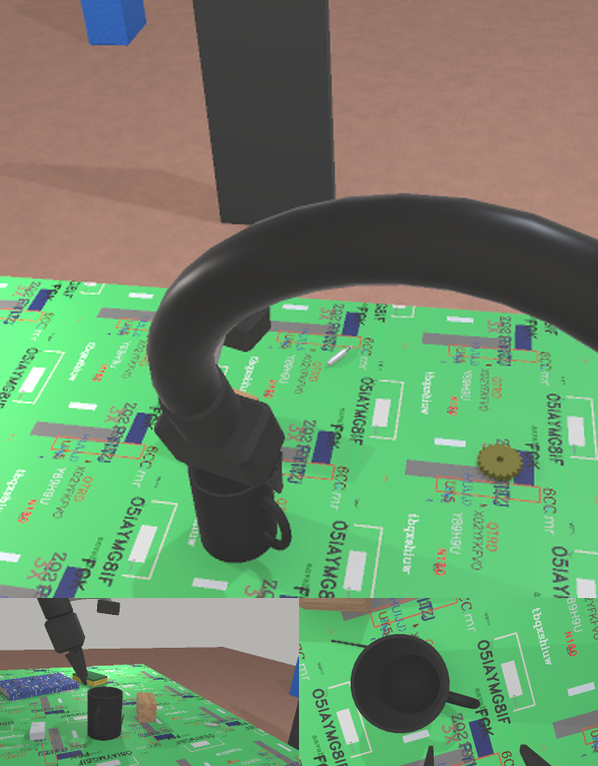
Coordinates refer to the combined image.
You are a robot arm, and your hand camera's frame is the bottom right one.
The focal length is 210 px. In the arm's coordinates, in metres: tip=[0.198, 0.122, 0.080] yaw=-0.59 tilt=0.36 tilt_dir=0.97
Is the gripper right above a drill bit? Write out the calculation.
Drill bit: pixel (350, 644)
Going straight down, the gripper lands at: (451, 714)
Error right in the image: about -0.124 m
Error up in the image: about 0.090 m
Image right, in the arm's axes = (cos(yaw), sin(yaw)) = (cos(-0.59), sin(-0.59)) = (0.831, -0.556)
Image up, in the arm's axes = (-sin(yaw), cos(yaw)) = (0.556, 0.831)
Move = error right * image right + error up * image up = -0.124 * (0.831, -0.556) + 0.090 * (0.556, 0.831) = (-0.053, 0.144) m
Goal = tip + move = (0.198, 0.122) + (-0.053, 0.144) = (0.145, 0.266) m
Distance to move = sqrt((-0.053)^2 + 0.144^2) = 0.153 m
Lined up (within 0.02 m)? 0.153 >= 0.02, so no
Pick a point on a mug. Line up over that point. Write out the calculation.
Mug: pixel (403, 684)
Going straight down, the gripper lands at: (451, 714)
Error right in the image: about -0.060 m
Error up in the image: about 0.039 m
Image right, in the arm's axes = (cos(yaw), sin(yaw)) = (cos(-0.59), sin(-0.59)) = (0.831, -0.556)
Image up, in the arm's axes = (-sin(yaw), cos(yaw)) = (0.556, 0.831)
Move = error right * image right + error up * image up = -0.060 * (0.831, -0.556) + 0.039 * (0.556, 0.831) = (-0.028, 0.066) m
Goal = tip + move = (0.198, 0.122) + (-0.028, 0.066) = (0.170, 0.188) m
Distance to move = sqrt((-0.028)^2 + 0.066^2) = 0.072 m
Lined up before the move (within 0.02 m)? 0.072 >= 0.02, so no
